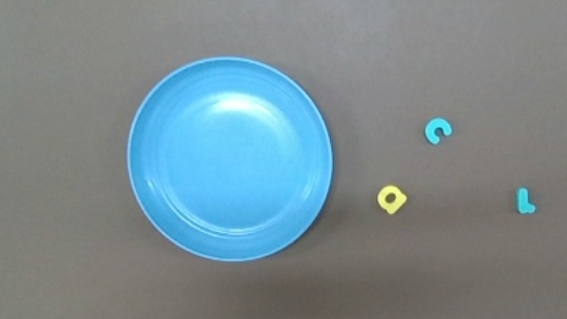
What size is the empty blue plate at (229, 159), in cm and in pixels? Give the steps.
True size ≈ 20.1 cm
Edge pixels: (127, 160), (333, 160)
Size in pixels = 333 - 127 = 206 px
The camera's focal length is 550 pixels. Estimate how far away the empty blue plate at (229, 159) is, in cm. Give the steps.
Depth = focal length * true size / size in pixels = 550 * 20.1 / 206 = 53.7 cm
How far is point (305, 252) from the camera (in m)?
0.561
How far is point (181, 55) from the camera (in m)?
0.529
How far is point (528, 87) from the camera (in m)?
0.525
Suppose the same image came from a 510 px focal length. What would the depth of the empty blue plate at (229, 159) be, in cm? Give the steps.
Depth = focal length * true size / size in pixels = 510 * 20.1 / 206 = 49.8 cm
